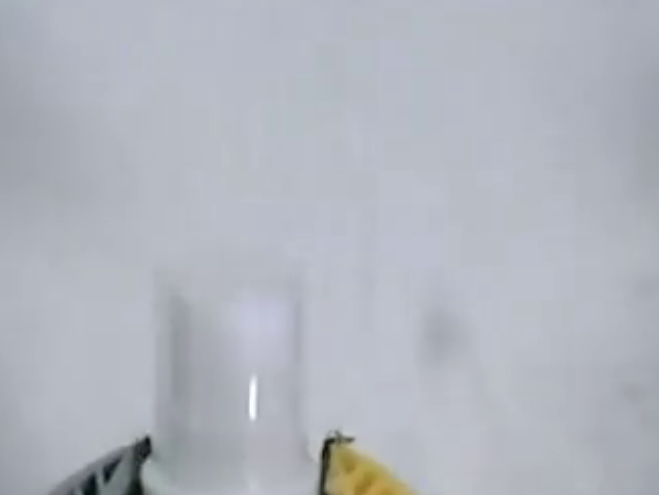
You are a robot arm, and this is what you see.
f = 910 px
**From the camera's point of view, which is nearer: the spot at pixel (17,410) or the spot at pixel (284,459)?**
the spot at pixel (284,459)

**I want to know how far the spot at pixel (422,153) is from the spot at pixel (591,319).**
54mm

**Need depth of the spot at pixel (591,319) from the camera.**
212mm

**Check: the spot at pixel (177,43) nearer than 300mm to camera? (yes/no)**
yes

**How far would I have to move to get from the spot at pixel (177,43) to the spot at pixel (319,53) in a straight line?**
31mm

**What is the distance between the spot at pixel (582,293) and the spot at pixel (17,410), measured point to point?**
131mm

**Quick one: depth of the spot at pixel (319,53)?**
202mm

